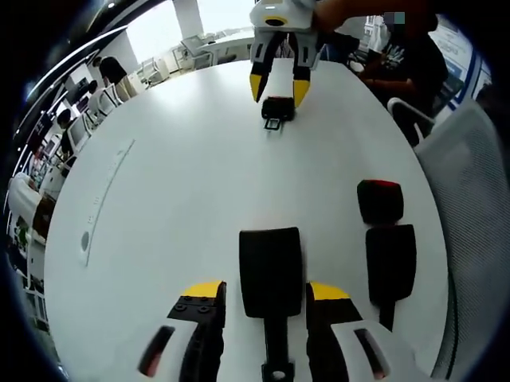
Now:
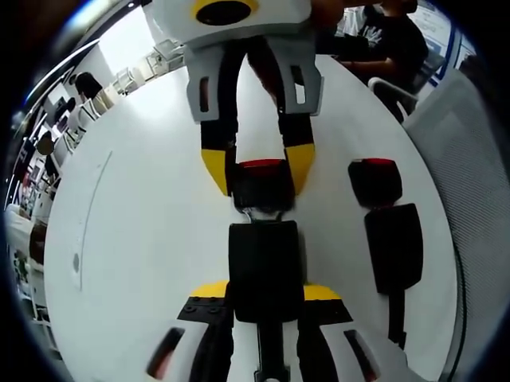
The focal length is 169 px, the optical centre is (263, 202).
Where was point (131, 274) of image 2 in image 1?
[141, 259]
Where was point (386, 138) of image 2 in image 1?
[396, 160]
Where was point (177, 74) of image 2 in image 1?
[204, 73]
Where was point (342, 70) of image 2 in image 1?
[363, 88]
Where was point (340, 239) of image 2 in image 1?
[342, 249]
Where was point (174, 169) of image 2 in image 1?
[196, 165]
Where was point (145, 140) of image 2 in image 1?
[168, 133]
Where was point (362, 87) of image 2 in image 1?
[380, 107]
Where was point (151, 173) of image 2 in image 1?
[173, 166]
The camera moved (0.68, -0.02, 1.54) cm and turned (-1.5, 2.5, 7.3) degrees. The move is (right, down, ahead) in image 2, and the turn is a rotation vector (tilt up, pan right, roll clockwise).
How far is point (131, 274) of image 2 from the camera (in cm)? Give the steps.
In image 1: (141, 259)
Lens distortion: too large to triangulate
Depth by eye ≈ 13.1 cm
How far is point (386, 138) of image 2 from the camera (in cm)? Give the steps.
In image 1: (396, 160)
Lens distortion: too large to triangulate
Depth by eye ≈ 17.6 cm
